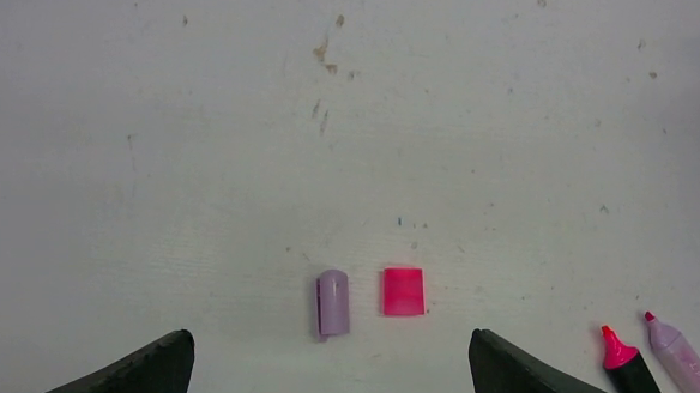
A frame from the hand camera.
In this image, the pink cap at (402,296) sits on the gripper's right.
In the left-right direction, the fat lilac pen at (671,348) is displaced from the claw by nine inches right.
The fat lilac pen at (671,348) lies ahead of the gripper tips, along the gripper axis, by four inches.
